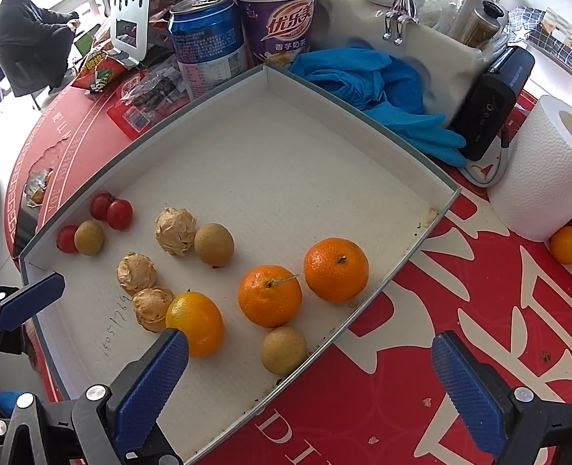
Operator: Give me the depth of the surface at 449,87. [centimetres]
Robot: around 18.6 centimetres
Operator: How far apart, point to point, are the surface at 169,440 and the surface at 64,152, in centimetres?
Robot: around 32.7 centimetres
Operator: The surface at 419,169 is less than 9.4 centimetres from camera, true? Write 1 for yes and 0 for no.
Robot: 0
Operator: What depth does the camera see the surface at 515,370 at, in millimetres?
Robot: around 140 millimetres
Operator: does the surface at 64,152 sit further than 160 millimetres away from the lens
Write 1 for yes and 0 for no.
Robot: 1
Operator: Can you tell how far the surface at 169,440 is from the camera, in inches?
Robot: around 5.4 inches
